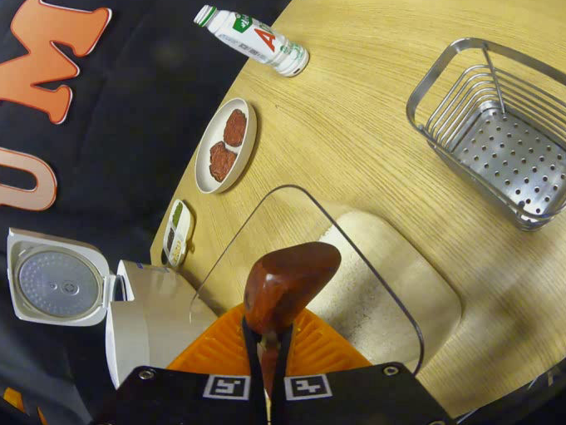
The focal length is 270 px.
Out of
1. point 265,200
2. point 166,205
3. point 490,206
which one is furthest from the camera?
point 166,205

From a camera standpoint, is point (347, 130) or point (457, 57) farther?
point (347, 130)

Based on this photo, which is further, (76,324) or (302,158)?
(76,324)

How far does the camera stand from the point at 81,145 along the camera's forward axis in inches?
22.81

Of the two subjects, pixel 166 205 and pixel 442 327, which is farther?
pixel 166 205

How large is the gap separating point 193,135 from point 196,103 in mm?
118

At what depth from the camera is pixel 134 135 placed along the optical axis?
646mm

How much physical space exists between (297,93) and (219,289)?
38.1 cm

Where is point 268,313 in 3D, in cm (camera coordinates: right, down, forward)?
(-0.5, 4.8, 10.3)

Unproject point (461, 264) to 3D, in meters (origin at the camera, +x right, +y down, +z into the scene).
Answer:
(0.133, 0.048, 0.162)

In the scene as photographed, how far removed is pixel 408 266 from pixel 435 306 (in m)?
0.042

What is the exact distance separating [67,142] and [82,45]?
320mm

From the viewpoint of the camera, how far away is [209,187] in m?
0.513

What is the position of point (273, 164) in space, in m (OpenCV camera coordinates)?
(-0.014, -0.079, 0.382)

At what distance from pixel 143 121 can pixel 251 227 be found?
51.3cm

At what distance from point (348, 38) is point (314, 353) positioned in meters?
0.397

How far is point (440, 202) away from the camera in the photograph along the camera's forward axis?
18.6 cm

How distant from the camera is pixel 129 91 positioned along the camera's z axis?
1.769 feet

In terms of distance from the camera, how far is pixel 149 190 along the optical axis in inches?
32.43

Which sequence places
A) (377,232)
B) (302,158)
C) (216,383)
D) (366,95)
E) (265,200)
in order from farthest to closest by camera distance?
(265,200) > (302,158) > (366,95) > (377,232) > (216,383)

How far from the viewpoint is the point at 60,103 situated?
45.3 cm

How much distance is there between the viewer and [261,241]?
1.205 feet

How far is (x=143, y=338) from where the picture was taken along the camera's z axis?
0.255 meters
